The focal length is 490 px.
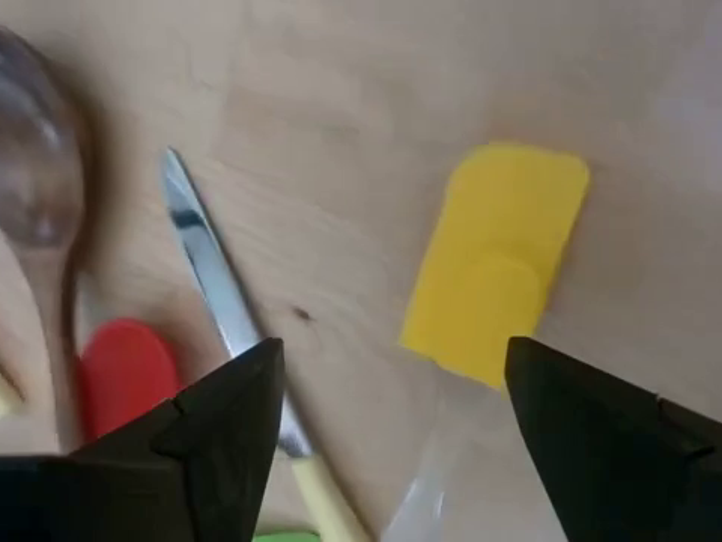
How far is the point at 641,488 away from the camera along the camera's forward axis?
65 millimetres

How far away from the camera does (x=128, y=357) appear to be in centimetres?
16.5

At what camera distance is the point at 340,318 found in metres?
0.15

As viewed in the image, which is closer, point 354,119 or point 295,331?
point 354,119

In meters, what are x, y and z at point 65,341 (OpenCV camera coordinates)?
(-0.108, 0.025, 0.172)

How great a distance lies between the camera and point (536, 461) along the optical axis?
9.4 cm

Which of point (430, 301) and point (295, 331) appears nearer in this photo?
point (430, 301)

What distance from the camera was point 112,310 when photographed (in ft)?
0.59

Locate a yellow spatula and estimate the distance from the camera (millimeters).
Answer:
[495,261], 123 millimeters

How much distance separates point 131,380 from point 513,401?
0.13 metres

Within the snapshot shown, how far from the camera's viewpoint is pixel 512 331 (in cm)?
12.3

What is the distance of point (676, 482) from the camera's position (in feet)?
0.20

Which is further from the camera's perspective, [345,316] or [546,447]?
[345,316]

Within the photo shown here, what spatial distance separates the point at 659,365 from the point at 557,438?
54mm

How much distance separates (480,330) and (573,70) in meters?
0.07

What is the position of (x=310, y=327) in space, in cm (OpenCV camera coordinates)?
(-1.6, 1.8, 15.3)

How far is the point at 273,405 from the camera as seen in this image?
3.66 inches

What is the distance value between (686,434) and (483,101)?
0.08 meters
